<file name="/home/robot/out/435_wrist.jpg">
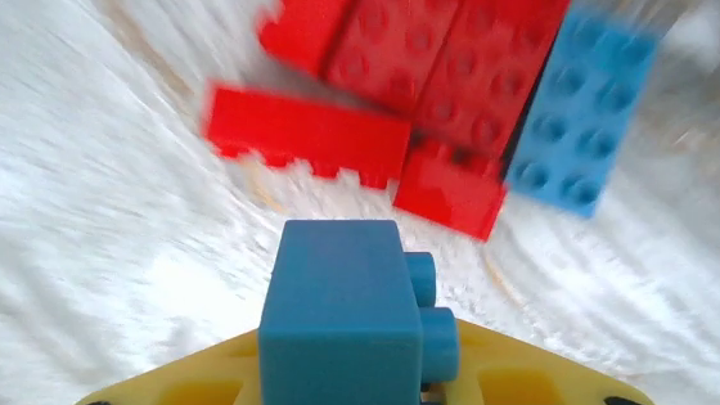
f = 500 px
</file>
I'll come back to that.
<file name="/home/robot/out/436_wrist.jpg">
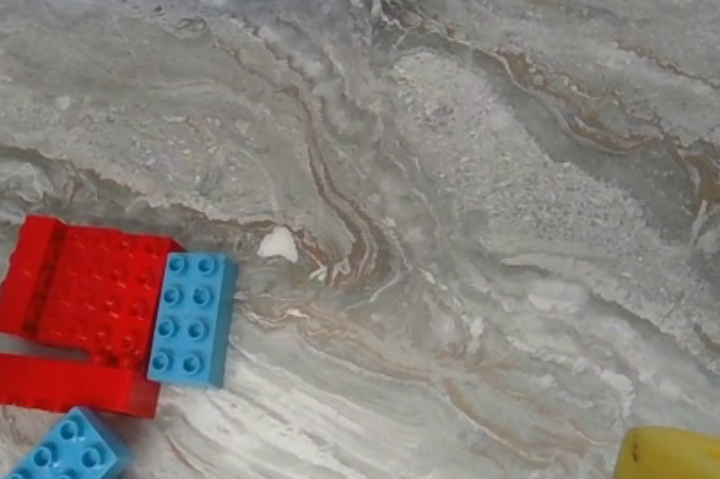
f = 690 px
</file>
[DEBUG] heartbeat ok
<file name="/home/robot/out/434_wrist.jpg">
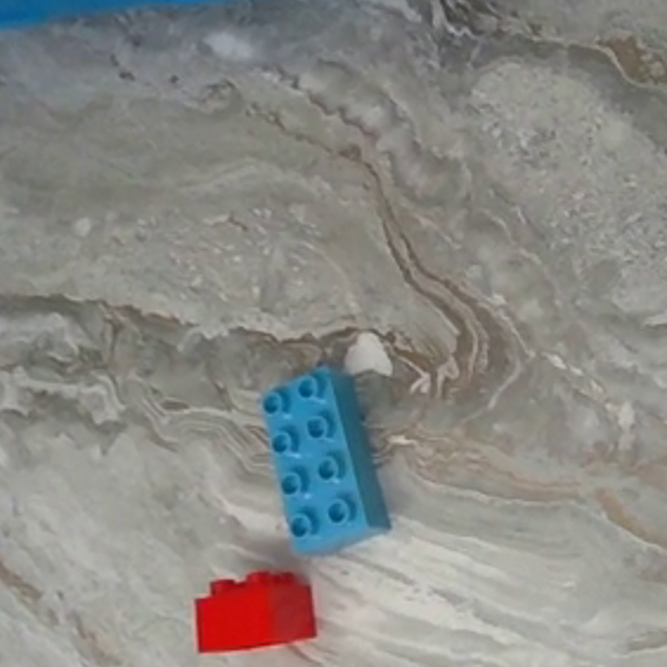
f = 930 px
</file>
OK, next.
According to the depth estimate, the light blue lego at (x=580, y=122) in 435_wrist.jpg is 16.1 centimetres from the camera.
